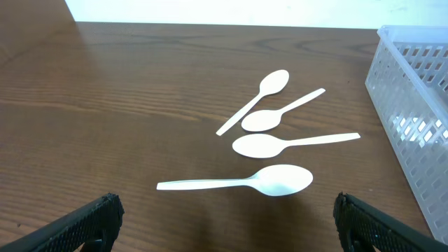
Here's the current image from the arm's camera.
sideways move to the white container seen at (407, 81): right by 19.9 cm
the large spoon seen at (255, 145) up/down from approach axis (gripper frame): down by 7.1 cm
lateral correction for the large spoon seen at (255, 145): right
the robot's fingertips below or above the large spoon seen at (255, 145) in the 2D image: below
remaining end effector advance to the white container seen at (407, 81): 17.3 cm
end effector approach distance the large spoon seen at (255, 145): 16.8 cm
